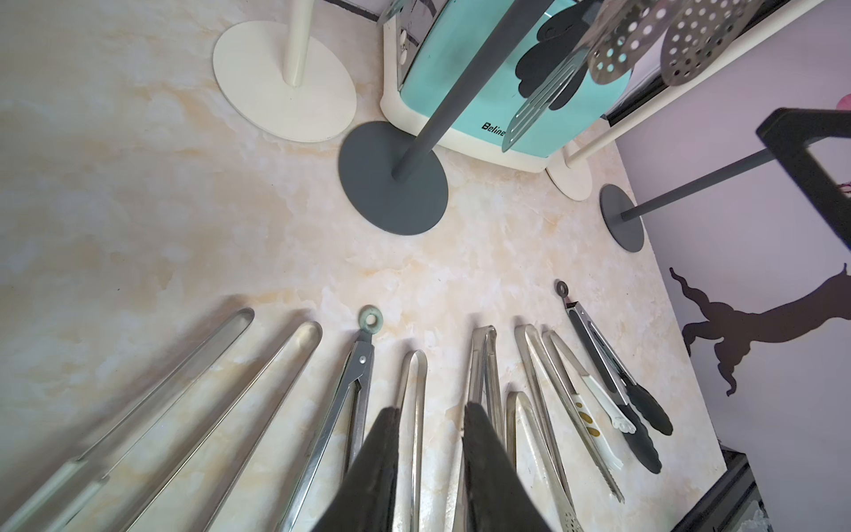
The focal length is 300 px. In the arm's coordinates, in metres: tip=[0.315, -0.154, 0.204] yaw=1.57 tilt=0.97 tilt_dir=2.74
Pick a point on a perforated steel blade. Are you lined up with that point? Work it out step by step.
Perforated steel blade: pixel (710, 23)
Where the gripper would land if lowered vertically: (318, 401)
Offset right in the picture ≈ 0.132 m
Offset up in the picture ≈ 0.179 m
Picture right, in the arm's axes = (cos(yaw), sin(yaw)) = (cos(1.57), sin(1.57)) = (0.001, 1.000)
Picture up, in the arm's axes = (-sin(yaw), cos(yaw)) = (-1.000, 0.001)
Move = offset right · picture right + offset up · picture up = 0.132 · (0.001, 1.000) + 0.179 · (-1.000, 0.001) = (-0.179, 0.132) m
Goal = tip + move = (0.315, -0.154) + (-0.179, 0.132) = (0.136, -0.022) m
Distance to move = √((-0.179)² + 0.132²) = 0.222 m
Lined up (within 0.02 m)? 0.222 ≥ 0.02, so no
